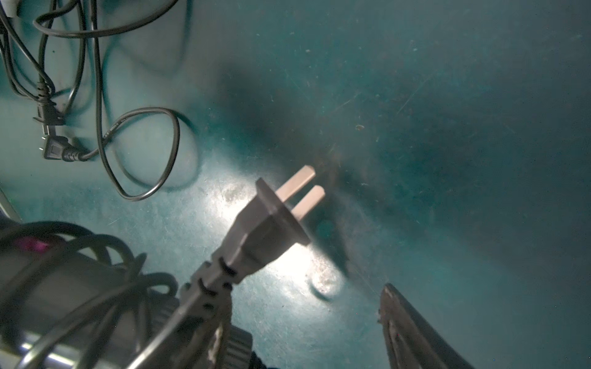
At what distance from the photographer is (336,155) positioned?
0.494 ft

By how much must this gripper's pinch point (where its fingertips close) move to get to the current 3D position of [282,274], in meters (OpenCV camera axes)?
(-0.017, 0.023, 0.078)

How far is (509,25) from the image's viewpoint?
0.369 feet

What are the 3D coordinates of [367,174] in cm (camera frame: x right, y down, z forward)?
(4.5, -0.3, 14.4)

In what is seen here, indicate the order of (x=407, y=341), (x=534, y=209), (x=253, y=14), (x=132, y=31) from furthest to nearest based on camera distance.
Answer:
(x=132, y=31) → (x=253, y=14) → (x=534, y=209) → (x=407, y=341)

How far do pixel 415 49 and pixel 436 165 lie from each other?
2.70 inches

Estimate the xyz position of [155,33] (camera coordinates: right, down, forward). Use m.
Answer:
(-0.145, -0.135, 0.204)

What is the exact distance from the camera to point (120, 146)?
0.236m

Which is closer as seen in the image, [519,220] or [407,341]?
[407,341]

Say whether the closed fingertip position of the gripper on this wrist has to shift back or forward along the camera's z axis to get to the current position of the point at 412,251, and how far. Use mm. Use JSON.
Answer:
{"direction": "forward", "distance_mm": 42}

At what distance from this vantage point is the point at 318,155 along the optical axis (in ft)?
0.509

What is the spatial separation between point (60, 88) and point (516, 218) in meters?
0.481

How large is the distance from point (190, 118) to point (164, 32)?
3.28 inches

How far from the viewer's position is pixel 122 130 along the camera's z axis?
0.233 m

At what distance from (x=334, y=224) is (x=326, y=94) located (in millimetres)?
89

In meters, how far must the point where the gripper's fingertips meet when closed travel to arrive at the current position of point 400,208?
0.084

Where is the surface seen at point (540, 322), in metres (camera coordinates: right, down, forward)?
(0.135, 0.075, 0.117)

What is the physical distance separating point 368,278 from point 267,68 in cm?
16.7

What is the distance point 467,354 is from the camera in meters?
0.131

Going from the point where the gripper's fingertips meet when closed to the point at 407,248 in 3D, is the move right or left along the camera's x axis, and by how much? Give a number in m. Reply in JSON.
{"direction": "right", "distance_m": 0.070}

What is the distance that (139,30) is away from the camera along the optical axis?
0.212 metres

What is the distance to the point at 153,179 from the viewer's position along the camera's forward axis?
0.221m

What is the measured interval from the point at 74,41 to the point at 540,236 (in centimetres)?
47.3

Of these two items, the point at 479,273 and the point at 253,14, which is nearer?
the point at 479,273

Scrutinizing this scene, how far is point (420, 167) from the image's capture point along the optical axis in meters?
0.132

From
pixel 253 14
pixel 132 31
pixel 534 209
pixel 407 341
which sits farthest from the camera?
pixel 132 31

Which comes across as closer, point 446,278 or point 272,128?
point 446,278
